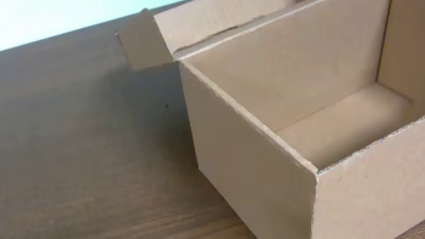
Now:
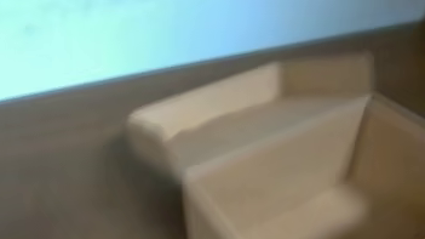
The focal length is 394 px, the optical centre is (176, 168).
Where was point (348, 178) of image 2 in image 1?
[376, 79]
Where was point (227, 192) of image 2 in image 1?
[234, 85]
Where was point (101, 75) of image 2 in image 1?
[98, 18]
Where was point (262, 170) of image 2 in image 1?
[273, 59]
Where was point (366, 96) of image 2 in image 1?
out of view
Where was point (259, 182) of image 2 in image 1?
[272, 76]
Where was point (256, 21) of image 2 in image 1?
out of view
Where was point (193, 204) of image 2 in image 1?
[194, 92]
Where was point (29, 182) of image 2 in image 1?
[25, 121]
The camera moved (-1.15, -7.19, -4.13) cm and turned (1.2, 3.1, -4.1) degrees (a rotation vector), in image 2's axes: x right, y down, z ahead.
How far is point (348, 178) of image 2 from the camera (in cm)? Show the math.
Match in image 1: (376, 79)
Lens distortion: small
Corrected for the turn = (376, 79) rotated by (-1.2, -3.1, 4.1) degrees = (354, 103)
Shift in y = 103 - 178 = -75 px
Pixels from centre = 103 - 168 = -65 px
Depth = (focal length × move down - pixels from centre × move ahead) / shift = (394 × (-7.19) - (-65) × (-4.13)) / (-75) = (-2832.86 - 268.45) / (-75) = -3101.31 / (-75) = 41.4 cm
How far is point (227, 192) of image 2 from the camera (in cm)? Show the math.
Match in image 1: (234, 85)
Lens distortion: small
Corrected for the turn = (234, 85) rotated by (-1.2, -3.1, 4.1) degrees = (218, 98)
Shift in y = 98 - 192 = -94 px
Pixels from centre = 98 - 168 = -70 px
Depth = (focal length × move down - pixels from centre × move ahead) / shift = (394 × (-7.19) - (-70) × (-4.13)) / (-94) = (-2832.86 - 289.1) / (-94) = -3121.96 / (-94) = 33.2 cm
